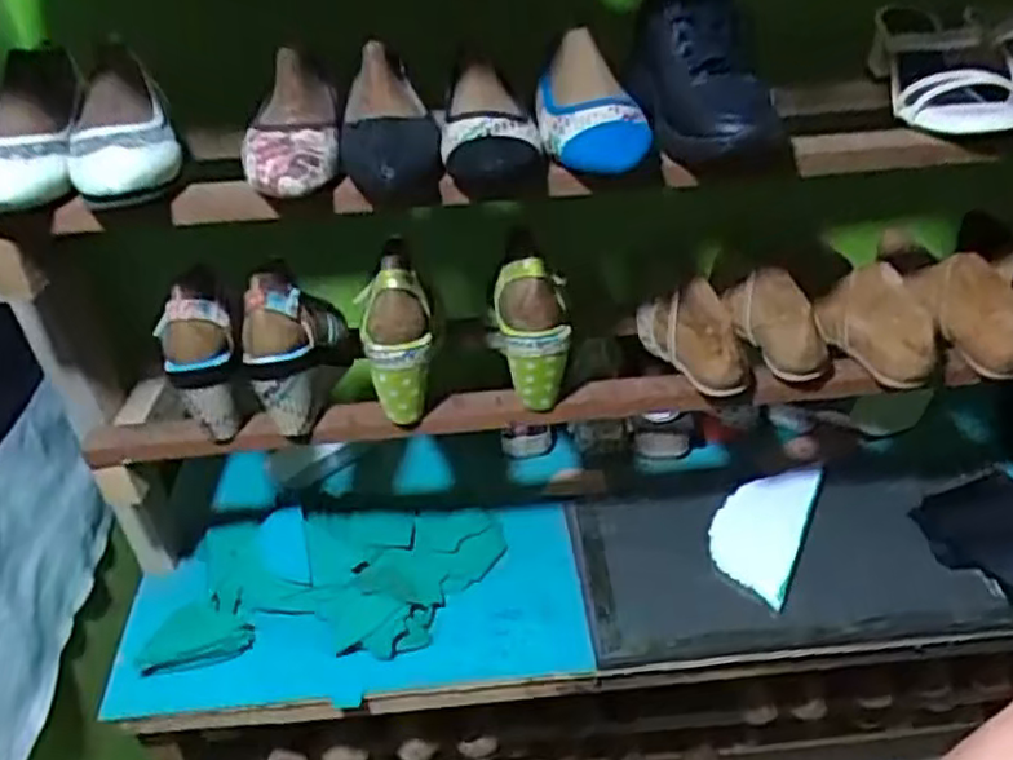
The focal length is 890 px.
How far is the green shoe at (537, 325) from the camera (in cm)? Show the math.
Edges: (533, 256), (533, 411)
Physical size parallel to the image plane ~ 14.6 cm
Size in pixels = 411 - 256 = 155 px
Distance from the camera = focal length * physical size / size in pixels = 890 * 14.6 / 155 = 83.8 cm
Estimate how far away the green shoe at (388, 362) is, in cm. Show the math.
Edges: (385, 268), (413, 423)
Physical size parallel to the image plane ~ 14.8 cm
Size in pixels = sqrt((413 - 385)**2 + (423 - 268)**2) = 158 px
Distance from the camera = focal length * physical size / size in pixels = 890 * 14.8 / 158 = 83.4 cm
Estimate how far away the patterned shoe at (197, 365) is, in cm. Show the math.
Edges: (180, 275), (228, 441)
Physical size parallel to the image plane ~ 15.9 cm
Size in pixels = sqrt((228 - 180)**2 + (441 - 275)**2) = 173 px
Distance from the camera = focal length * physical size / size in pixels = 890 * 15.9 / 173 = 81.8 cm
